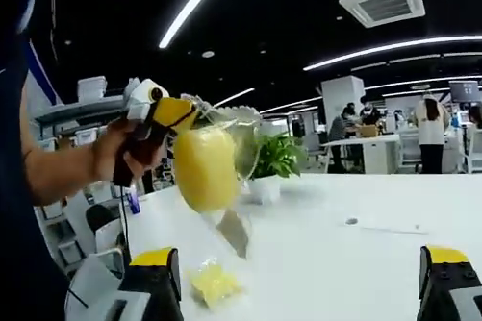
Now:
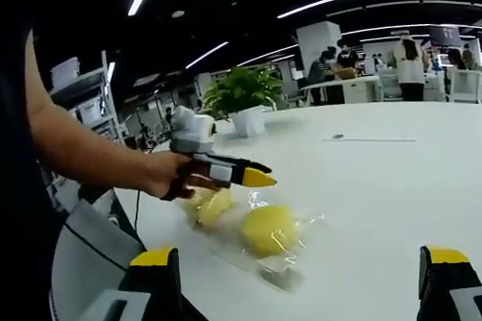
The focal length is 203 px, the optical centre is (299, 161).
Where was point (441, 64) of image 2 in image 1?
[460, 122]
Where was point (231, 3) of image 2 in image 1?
[260, 50]
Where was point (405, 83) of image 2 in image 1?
[425, 144]
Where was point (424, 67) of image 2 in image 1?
[444, 127]
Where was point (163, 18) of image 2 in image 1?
[193, 56]
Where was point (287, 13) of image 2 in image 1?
[312, 66]
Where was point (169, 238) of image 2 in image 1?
hidden
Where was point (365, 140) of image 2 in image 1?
[378, 229]
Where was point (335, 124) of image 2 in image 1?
[351, 200]
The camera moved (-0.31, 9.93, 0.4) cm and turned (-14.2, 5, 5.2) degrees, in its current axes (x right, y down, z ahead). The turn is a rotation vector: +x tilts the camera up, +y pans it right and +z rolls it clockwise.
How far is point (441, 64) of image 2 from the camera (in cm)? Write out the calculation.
Match in image 1: (460, 122)
Lens distortion: too large to triangulate
Estimated depth ≈ 233.7 cm
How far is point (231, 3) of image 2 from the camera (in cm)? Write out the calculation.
Match in image 1: (260, 50)
Lens distortion: too large to triangulate
Estimated depth ≈ 270.6 cm
